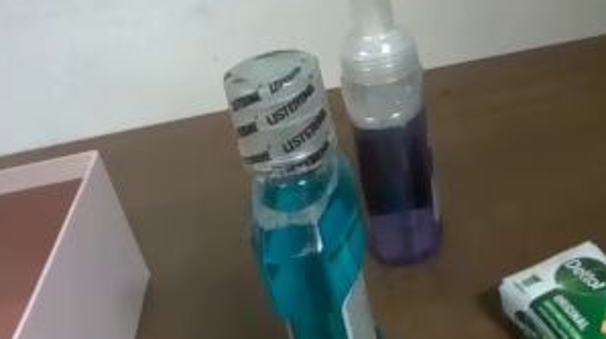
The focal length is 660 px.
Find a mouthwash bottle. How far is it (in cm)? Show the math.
Position in the image: (310, 232)
Opposite edges: (265, 280), (363, 262)
Size in pixels = √((363 - 265)² + (280 - 262)²) = 100 px
Actual size ≈ 3.4 cm
Depth = focal length × actual size / size in pixels = 660 × 3.4 / 100 = 22.4 cm
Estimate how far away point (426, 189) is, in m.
0.372
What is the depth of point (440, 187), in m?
0.452
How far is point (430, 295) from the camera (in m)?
0.362
